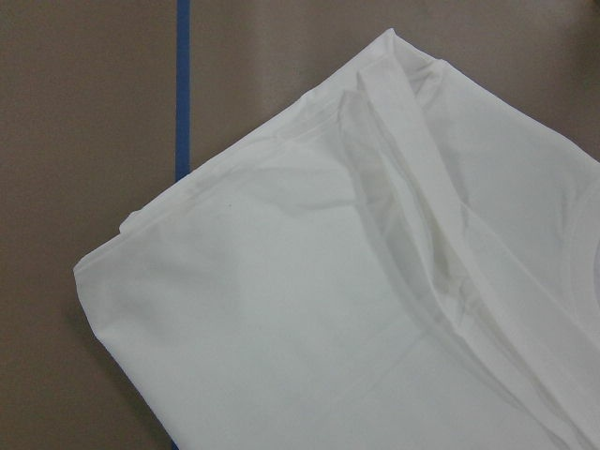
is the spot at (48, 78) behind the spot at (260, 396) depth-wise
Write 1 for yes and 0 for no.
1
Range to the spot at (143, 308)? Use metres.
~0.278 metres
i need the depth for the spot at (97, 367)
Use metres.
~0.266 metres
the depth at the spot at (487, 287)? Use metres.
~0.305 metres
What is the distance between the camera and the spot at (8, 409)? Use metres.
~0.255 metres
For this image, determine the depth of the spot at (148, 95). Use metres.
~0.317 metres
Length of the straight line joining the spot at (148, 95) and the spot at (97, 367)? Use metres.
~0.189 metres
